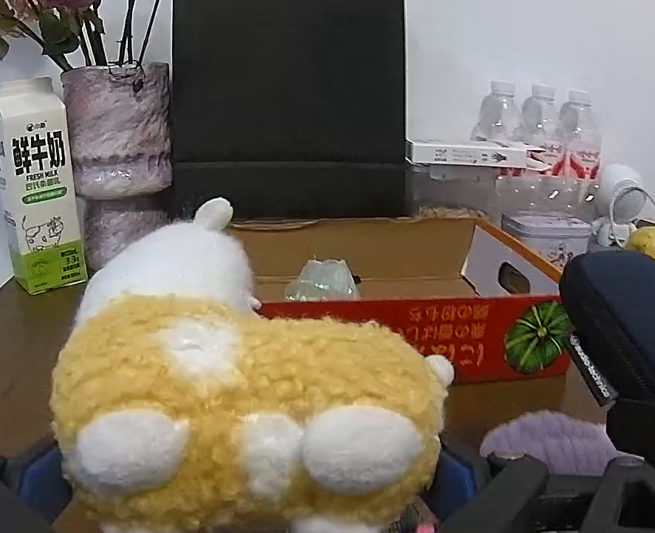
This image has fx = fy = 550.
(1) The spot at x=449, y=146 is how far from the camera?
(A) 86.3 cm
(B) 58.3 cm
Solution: B
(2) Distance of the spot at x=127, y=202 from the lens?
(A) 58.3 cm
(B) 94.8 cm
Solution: A
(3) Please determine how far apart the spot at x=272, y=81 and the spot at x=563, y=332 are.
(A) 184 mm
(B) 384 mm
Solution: B
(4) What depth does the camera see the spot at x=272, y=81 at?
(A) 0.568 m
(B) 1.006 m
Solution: A
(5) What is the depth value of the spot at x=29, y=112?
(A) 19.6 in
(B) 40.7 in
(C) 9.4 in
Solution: A
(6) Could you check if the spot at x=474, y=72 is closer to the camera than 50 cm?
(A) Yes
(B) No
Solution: B
